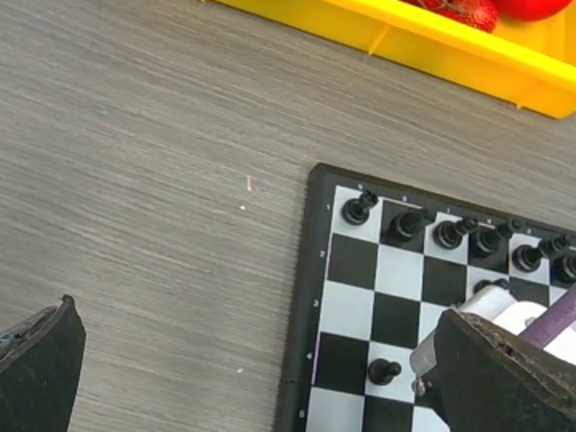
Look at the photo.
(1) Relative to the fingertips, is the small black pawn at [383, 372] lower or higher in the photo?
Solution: Lower.
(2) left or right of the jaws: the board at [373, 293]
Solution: Right.
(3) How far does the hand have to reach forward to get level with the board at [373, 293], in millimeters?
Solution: 141 mm.
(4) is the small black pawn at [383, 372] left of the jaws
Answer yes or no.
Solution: No.
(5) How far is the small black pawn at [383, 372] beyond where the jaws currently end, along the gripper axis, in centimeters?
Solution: 9 cm.
